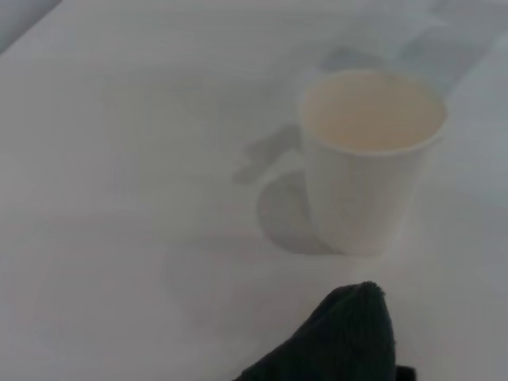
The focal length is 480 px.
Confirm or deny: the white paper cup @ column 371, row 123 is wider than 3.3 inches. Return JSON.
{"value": false}
